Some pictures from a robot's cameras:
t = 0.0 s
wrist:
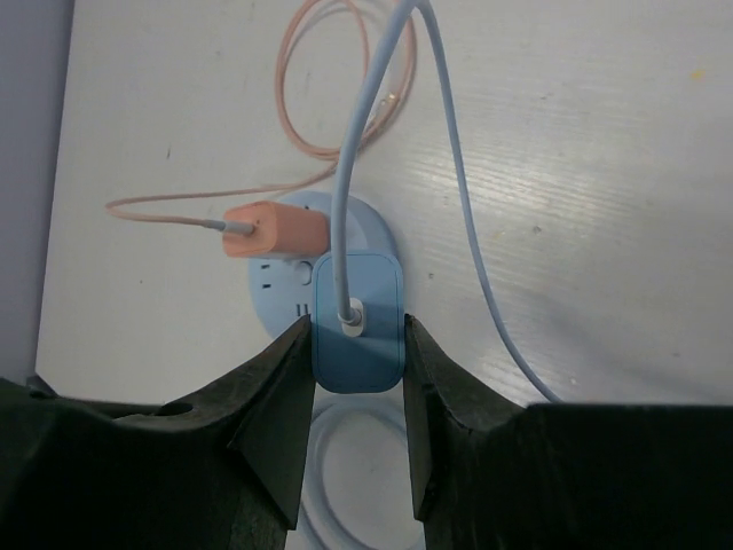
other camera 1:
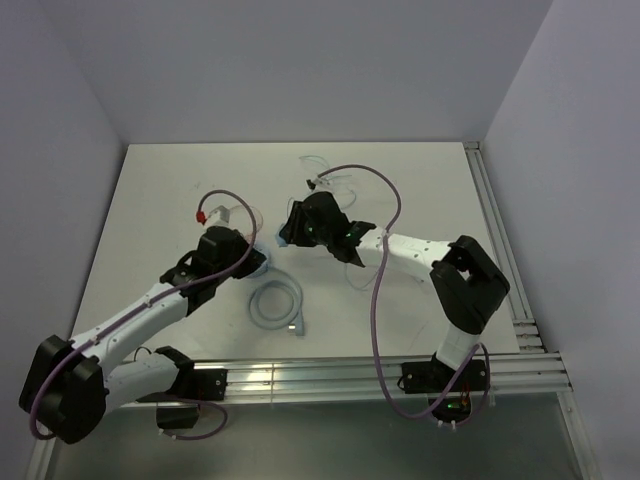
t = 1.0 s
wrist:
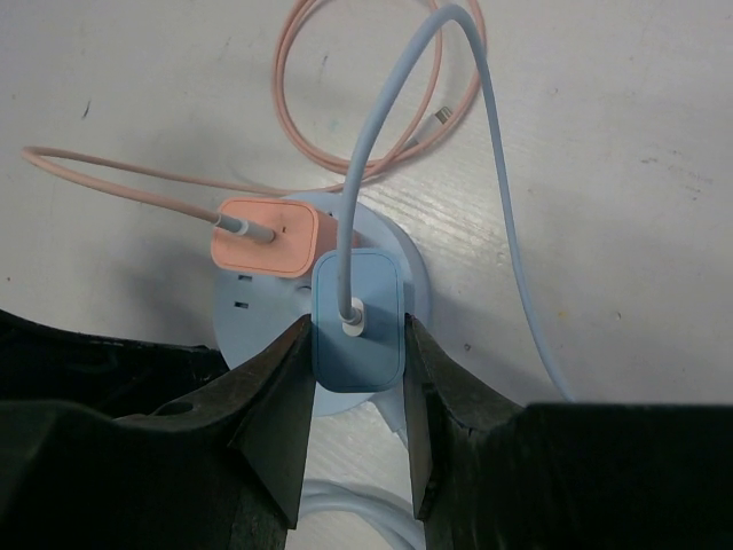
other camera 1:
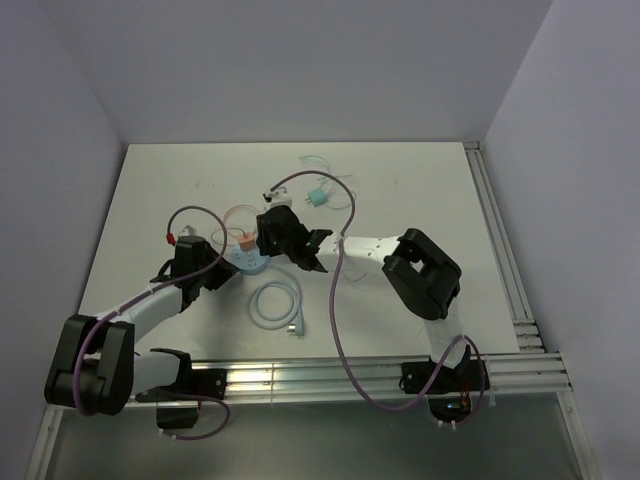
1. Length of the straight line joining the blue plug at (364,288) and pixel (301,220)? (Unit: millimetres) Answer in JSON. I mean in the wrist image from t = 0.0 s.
{"result_mm": 116}
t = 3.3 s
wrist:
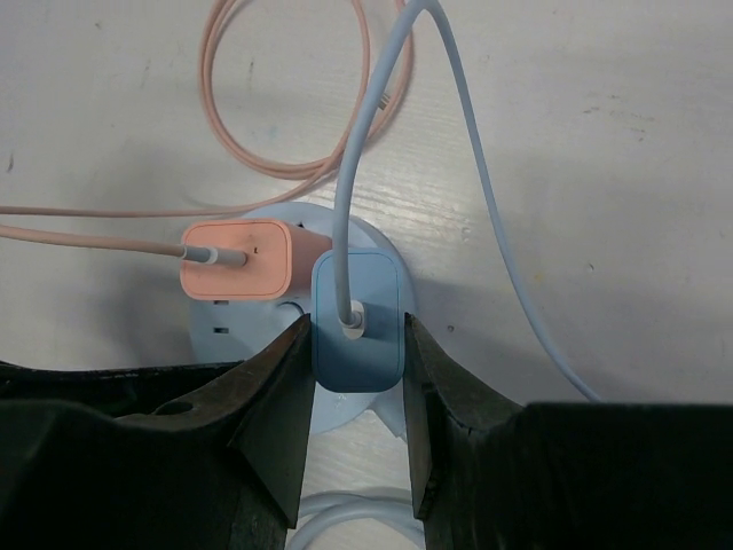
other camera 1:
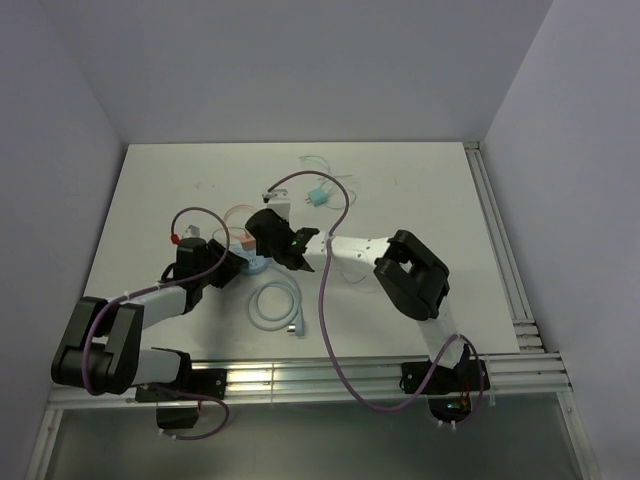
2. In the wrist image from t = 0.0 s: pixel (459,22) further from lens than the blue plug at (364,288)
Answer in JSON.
{"result": true}
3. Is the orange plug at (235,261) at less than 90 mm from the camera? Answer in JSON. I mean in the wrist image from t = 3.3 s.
{"result": false}
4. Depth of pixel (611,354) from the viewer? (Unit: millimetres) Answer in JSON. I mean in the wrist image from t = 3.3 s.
{"result_mm": 185}
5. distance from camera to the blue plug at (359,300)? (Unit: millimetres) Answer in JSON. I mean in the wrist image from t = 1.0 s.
{"result_mm": 131}
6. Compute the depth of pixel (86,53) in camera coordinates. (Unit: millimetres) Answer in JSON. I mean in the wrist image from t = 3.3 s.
{"result_mm": 254}
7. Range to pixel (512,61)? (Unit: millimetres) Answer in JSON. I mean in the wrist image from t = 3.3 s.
{"result_mm": 195}
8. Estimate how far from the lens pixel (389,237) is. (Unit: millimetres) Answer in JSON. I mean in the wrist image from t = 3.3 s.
{"result_mm": 208}
